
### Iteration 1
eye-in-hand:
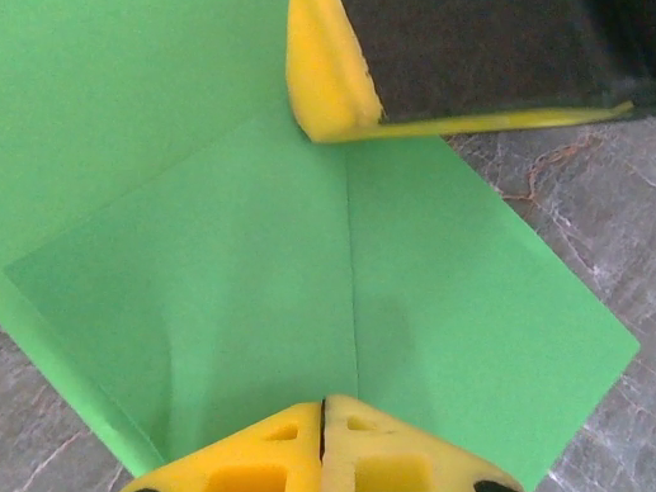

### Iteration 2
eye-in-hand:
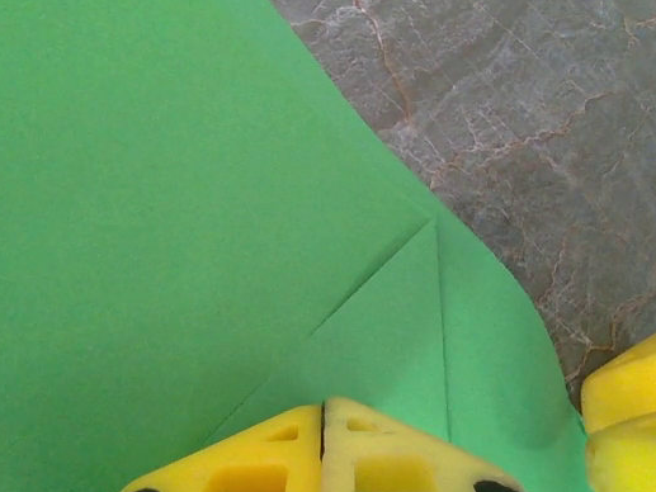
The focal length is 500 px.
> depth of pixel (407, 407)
4.1 inches
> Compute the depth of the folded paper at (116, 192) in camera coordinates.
3.7 inches
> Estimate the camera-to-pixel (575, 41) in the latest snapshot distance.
6.4 inches
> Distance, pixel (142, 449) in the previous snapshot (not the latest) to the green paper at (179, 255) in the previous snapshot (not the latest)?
1.4 inches
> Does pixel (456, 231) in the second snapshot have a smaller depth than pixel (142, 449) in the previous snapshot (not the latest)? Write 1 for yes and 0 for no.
0
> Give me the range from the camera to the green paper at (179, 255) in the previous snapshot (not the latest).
3.9 inches
